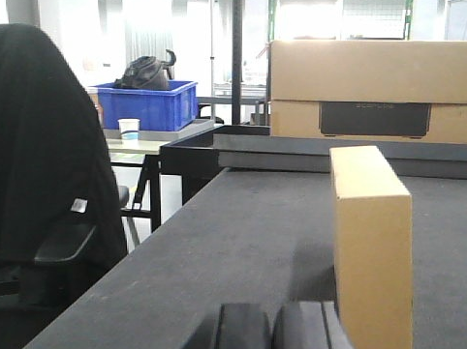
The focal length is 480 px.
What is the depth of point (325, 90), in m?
1.074
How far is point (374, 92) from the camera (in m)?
1.065
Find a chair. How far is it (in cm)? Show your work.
Pixel: (32, 160)
Opposite edges: (46, 34), (46, 307)
Size in pixels = 307 - 34 = 273 px
Actual size: about 62.2 cm
Depth = focal length * actual size / size in pixels = 480 * 62.2 / 273 = 109.4 cm
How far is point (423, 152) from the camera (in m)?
1.059
